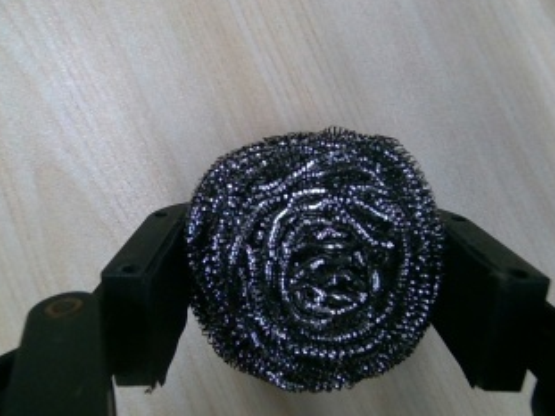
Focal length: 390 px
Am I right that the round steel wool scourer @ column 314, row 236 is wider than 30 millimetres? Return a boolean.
true

